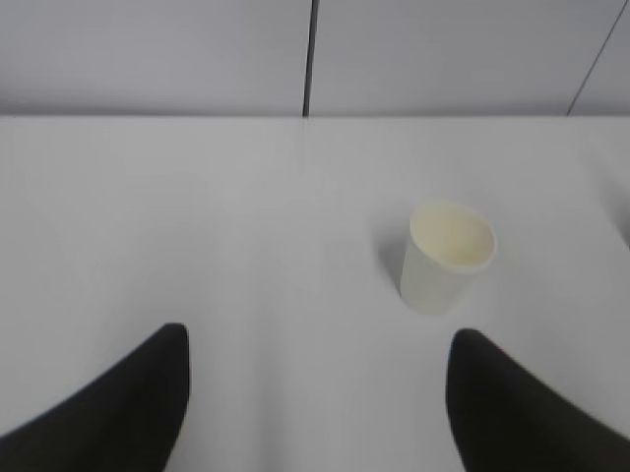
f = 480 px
Estimate how far the spot at pixel (194, 352) lies from the spot at pixel (608, 350) in the physical scene. Tell me briefly.

~0.358 m

Which would the camera see as farther away: the spot at pixel (608, 350) or the spot at pixel (554, 226)? Answer in a sentence.

I'd go with the spot at pixel (554, 226).

distance camera the spot at pixel (517, 88)
Answer in a sentence.

That's 0.680 m.

How far from the spot at pixel (517, 88) is the spot at pixel (154, 49)? Tell me briefly.

0.484 m or so.

How far away does the spot at pixel (194, 352) sit from the point where this was shot? Tell me briefly.

Estimated at 0.396 m.

